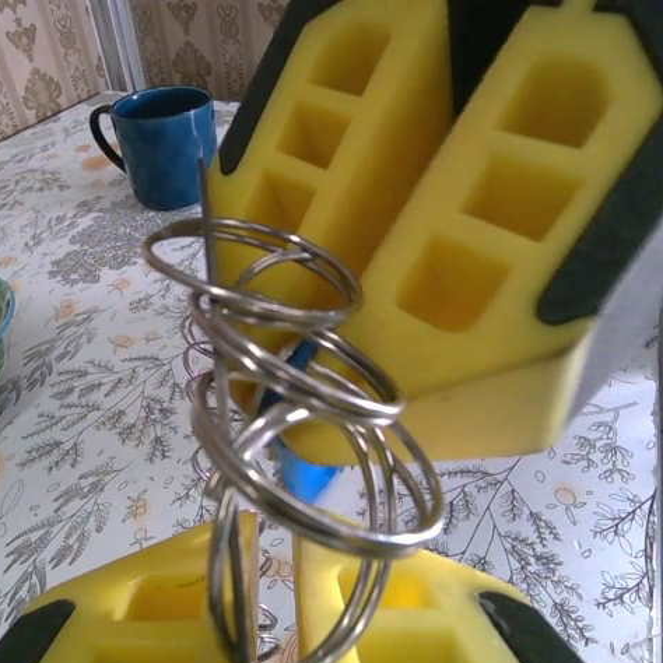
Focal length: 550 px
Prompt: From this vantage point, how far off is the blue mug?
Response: 44.4 centimeters.

